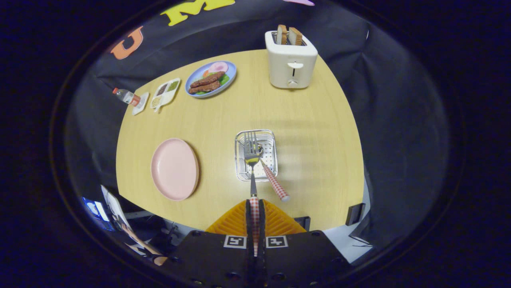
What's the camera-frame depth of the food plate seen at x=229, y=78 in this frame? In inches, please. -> The estimated depth of the food plate seen at x=229, y=78 from the camera is 15 in.
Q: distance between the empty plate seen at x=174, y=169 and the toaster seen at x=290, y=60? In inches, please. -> distance from the empty plate seen at x=174, y=169 to the toaster seen at x=290, y=60 is roughly 19 in
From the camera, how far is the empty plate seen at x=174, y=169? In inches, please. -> The depth of the empty plate seen at x=174, y=169 is 13 in.
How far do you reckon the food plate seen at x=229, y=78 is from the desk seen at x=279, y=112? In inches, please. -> The straight-line distance between the food plate seen at x=229, y=78 and the desk seen at x=279, y=112 is 9 in.
